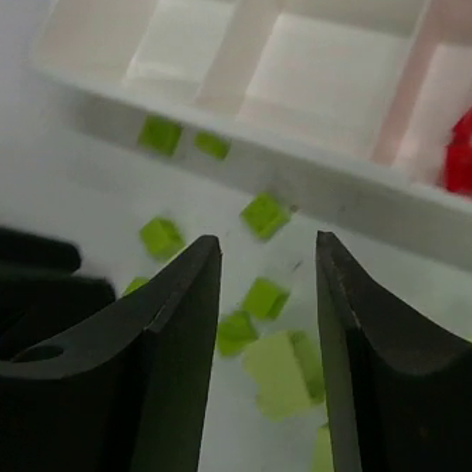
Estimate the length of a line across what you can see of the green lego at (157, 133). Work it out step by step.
Real span ≈ 2.0 cm
Opposite edges: (141, 128), (177, 141)
Apparent span = √((177 − 141)² + (141 − 128)²) = 38 px
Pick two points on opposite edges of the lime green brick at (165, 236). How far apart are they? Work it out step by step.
Real span ≈ 1.9 cm
Opposite edges: (146, 249), (177, 228)
Apparent span = √((177 − 146)² + (249 − 228)²) = 37 px
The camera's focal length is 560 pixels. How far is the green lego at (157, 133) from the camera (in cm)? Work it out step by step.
Distance from the camera = focal length × real span ÷ apparent span = 560 × 2.0 ÷ 38 = 29.5 cm
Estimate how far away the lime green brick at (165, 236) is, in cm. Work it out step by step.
Distance from the camera = focal length × real span ÷ apparent span = 560 × 1.9 ÷ 37 = 28.8 cm
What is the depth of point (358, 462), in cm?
6.2
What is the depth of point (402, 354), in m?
0.07
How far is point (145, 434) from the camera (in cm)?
7.0
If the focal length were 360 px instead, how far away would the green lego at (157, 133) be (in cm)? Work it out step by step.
Distance from the camera = focal length × real span ÷ apparent span = 360 × 2.0 ÷ 38 = 18.9 cm
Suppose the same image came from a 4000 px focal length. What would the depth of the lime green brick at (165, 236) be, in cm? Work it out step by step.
Distance from the camera = focal length × real span ÷ apparent span = 4000 × 1.9 ÷ 37 = 205.4 cm
